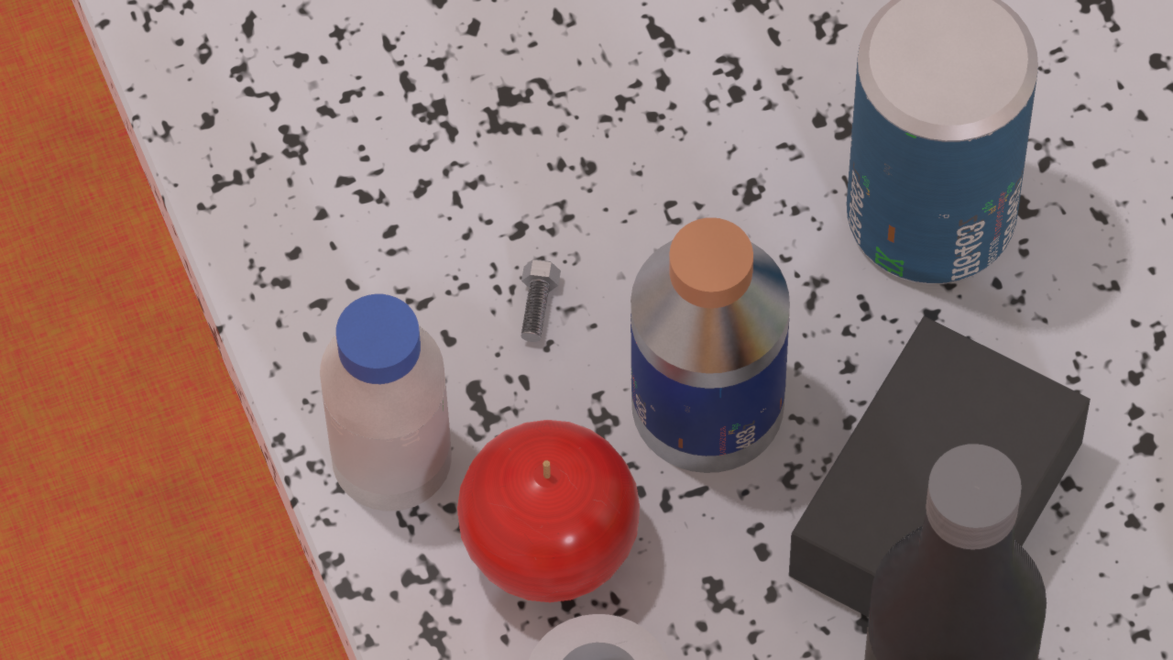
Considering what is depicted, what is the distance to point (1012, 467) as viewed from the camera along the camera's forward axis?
157.4 cm

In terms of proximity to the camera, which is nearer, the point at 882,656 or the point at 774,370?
the point at 882,656

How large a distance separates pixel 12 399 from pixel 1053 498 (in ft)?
3.360

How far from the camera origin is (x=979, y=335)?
6.082 ft

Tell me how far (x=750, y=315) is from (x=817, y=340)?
0.111 metres

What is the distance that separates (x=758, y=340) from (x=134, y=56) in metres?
0.310

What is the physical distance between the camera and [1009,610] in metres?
1.625

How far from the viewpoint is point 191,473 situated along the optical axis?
2.695 m

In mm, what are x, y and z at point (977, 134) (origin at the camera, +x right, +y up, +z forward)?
(142, 71, 1758)

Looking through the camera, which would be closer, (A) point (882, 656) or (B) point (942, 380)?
(A) point (882, 656)

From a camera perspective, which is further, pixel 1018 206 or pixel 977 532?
pixel 1018 206

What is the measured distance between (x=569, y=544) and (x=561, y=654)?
0.044m

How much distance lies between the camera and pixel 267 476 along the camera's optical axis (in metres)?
2.694

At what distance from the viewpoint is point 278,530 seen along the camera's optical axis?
105.48 inches

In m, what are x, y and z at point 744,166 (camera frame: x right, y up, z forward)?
(0.062, 0.064, 1.888)

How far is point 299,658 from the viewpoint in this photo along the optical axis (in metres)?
2.644

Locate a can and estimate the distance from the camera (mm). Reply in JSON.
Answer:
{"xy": [939, 136], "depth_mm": 1757}

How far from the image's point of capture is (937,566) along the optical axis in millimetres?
1602
